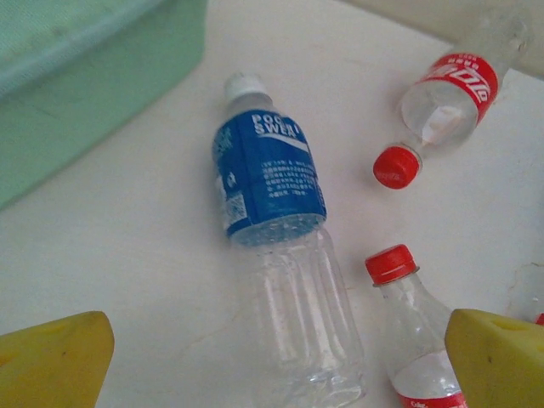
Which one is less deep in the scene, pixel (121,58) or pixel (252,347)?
Pixel (121,58)
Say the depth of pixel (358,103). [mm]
299mm
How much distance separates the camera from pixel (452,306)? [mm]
263mm
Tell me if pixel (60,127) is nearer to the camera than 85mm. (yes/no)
No
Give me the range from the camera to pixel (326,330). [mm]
226mm
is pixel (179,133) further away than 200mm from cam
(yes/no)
Yes
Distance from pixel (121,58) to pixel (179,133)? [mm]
71mm
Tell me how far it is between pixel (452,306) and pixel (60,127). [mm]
297mm
